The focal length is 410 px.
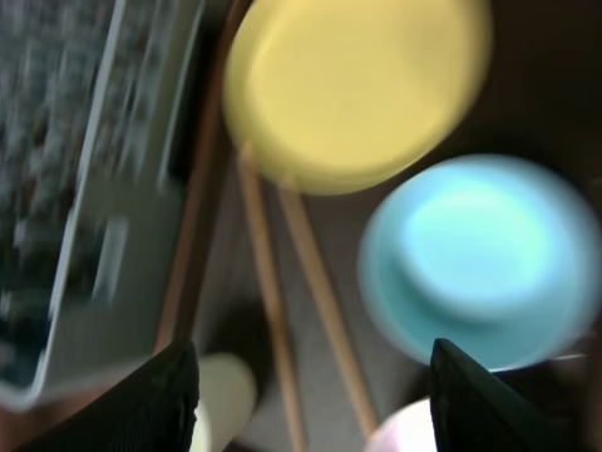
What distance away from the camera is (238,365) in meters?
0.328

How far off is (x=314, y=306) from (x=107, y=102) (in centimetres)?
21.1

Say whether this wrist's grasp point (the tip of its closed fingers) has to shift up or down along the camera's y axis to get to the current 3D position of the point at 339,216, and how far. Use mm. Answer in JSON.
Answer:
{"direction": "up", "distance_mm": 42}

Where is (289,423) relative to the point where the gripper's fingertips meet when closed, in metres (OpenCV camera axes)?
(-0.011, 0.117, 0.216)

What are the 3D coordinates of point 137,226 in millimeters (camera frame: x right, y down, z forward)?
(-131, 0, 328)

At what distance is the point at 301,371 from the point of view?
0.311 metres

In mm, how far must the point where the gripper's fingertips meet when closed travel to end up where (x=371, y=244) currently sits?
192

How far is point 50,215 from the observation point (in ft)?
1.284

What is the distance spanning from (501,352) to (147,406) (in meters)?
0.242

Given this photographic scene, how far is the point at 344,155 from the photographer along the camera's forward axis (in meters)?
0.312

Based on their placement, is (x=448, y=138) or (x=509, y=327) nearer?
(x=509, y=327)

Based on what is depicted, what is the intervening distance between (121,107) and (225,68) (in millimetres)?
97

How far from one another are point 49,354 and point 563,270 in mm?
341

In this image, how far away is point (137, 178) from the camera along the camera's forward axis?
1.049ft

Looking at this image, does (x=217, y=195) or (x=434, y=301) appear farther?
(x=217, y=195)

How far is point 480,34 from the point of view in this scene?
28.5cm

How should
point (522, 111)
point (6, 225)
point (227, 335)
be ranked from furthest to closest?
1. point (6, 225)
2. point (227, 335)
3. point (522, 111)

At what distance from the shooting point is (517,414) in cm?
6.3

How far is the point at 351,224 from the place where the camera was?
1.012 ft

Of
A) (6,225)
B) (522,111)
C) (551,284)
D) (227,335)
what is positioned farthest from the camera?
(6,225)

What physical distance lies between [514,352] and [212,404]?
198mm

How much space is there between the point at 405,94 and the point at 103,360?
30.8 centimetres

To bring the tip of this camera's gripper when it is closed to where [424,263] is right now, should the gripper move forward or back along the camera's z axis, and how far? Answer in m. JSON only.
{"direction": "forward", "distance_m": 0.188}

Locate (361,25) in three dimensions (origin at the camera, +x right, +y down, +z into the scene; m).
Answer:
(0.047, -0.156, 0.315)

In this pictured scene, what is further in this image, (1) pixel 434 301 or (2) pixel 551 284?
(1) pixel 434 301

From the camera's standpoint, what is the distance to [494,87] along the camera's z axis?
0.281 metres

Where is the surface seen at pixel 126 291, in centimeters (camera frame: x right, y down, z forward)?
(-14.0, 5.3, 32.8)
